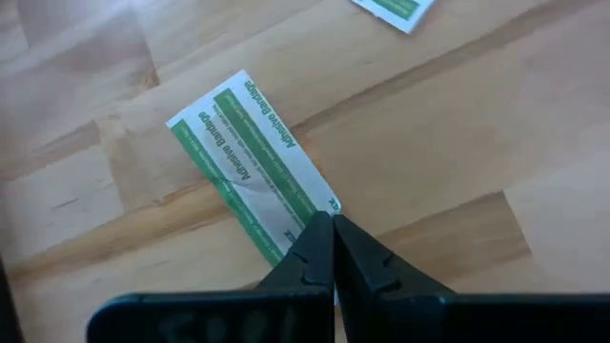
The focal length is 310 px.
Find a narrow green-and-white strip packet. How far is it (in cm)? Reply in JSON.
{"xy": [240, 144], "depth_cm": 9.9}
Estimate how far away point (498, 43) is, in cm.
8.1
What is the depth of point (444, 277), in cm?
8.7
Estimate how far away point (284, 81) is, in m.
0.10
